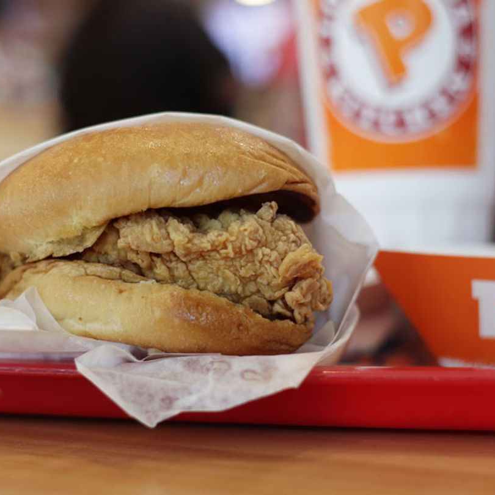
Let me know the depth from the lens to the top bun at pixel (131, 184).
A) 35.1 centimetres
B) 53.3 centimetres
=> A)
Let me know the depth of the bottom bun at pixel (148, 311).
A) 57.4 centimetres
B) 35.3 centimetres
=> B)
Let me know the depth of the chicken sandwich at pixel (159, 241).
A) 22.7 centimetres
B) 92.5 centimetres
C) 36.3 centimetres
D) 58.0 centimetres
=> C)
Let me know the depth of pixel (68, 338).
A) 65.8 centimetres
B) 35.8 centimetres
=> B)
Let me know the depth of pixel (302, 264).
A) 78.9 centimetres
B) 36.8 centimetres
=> B)
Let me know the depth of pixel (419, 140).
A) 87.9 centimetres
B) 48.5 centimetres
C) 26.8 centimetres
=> B)
